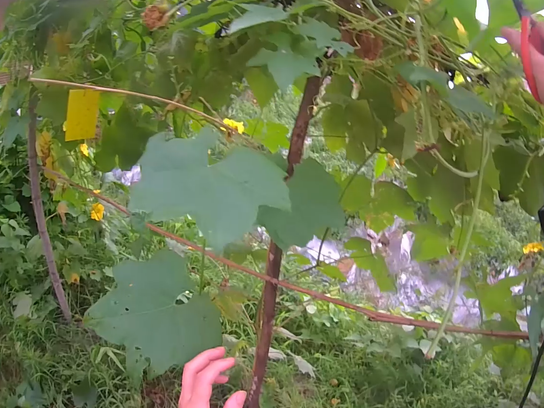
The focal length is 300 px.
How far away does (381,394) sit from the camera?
4.296ft

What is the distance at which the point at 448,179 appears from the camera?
2.016ft

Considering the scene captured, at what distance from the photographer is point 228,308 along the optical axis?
3.133 feet

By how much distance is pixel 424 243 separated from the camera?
0.704m

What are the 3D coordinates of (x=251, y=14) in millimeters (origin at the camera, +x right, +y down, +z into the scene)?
(-38, -232, 313)

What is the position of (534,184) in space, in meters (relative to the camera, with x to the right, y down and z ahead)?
(0.571, -0.049, 0.463)

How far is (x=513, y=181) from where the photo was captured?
483 mm

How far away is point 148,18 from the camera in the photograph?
28.3cm

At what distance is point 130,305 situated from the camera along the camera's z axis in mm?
337

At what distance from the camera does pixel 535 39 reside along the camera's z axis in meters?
0.161

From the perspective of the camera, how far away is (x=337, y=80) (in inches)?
26.62

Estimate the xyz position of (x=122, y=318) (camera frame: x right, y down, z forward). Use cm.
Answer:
(-19.6, 13.7, 32.0)
